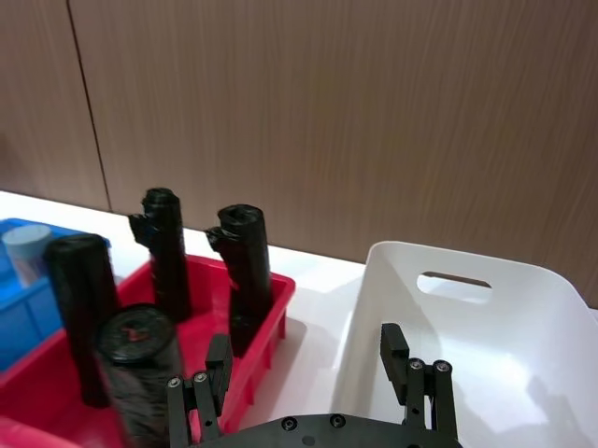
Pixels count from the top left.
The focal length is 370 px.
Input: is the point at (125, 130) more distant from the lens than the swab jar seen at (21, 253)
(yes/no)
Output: yes
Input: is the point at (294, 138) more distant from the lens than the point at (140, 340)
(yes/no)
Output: yes
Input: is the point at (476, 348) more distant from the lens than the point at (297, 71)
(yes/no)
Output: no
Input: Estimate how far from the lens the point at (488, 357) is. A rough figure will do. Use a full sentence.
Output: Seen from the camera, the point at (488, 357) lies at a depth of 408 mm.
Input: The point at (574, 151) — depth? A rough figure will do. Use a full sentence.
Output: The image puts the point at (574, 151) at a depth of 444 mm.
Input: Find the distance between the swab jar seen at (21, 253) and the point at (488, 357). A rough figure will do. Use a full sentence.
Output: A straight line from the swab jar seen at (21, 253) to the point at (488, 357) would be 557 mm long.
